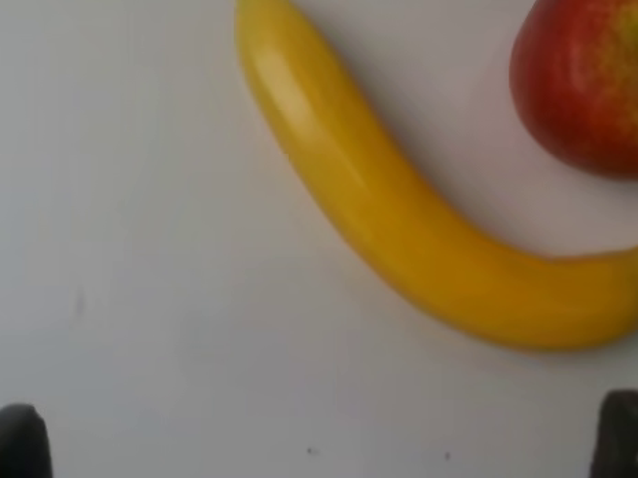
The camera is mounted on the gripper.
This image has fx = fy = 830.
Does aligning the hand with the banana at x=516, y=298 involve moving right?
yep
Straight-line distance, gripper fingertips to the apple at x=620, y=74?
around 18.3 cm
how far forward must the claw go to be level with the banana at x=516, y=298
around 14.7 cm
